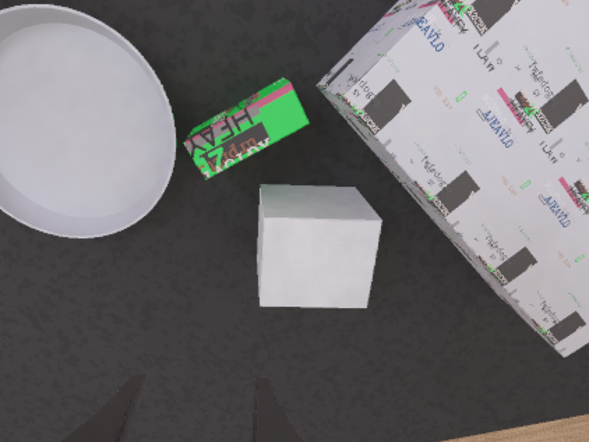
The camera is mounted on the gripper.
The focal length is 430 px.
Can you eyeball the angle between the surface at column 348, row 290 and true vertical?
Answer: 90°.
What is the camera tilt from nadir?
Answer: 21°.
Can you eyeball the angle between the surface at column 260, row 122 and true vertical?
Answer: 90°.
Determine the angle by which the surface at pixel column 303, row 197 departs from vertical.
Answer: 0°.
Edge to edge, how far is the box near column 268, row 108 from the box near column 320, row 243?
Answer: 3 cm.
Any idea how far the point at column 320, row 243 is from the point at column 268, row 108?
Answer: 8 cm.
